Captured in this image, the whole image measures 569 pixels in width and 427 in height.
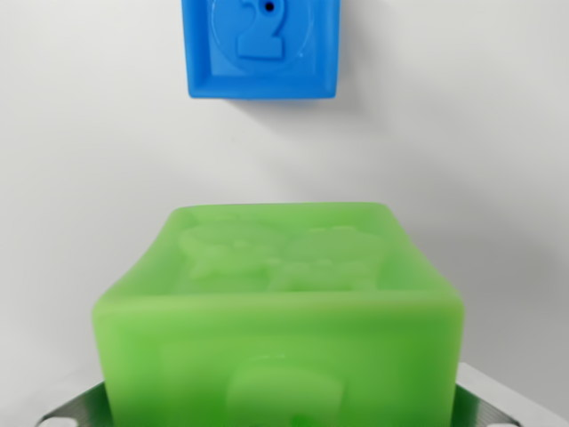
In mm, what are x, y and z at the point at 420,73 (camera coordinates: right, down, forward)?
(60, -66, 210)

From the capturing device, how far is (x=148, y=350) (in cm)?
7.1

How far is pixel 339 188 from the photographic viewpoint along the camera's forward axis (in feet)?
0.74

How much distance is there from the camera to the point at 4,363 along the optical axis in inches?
9.91

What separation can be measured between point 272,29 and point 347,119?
0.229 feet

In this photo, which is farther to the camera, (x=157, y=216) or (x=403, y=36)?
(x=157, y=216)

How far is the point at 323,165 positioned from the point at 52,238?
143mm

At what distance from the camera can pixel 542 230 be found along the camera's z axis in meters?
0.23

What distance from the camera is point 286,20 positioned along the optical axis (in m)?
0.16

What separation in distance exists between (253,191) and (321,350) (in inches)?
6.29

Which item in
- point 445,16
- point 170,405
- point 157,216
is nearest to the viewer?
point 170,405

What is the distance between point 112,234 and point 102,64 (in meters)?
0.08

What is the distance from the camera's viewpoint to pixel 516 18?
0.669 feet

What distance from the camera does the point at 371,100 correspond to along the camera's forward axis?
214mm

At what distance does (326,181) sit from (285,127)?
34 millimetres

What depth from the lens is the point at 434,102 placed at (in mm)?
214

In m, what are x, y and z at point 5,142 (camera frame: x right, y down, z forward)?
(-0.137, -0.035, 0.218)

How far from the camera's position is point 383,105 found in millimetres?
214

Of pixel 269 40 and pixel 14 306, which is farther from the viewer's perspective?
pixel 14 306

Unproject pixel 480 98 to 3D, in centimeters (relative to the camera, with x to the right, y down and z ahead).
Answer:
(8.9, -5.5, 21.4)

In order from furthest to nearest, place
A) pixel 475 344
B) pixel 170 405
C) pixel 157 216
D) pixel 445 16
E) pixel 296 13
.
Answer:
pixel 475 344, pixel 157 216, pixel 445 16, pixel 296 13, pixel 170 405

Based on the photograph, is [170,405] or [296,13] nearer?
[170,405]
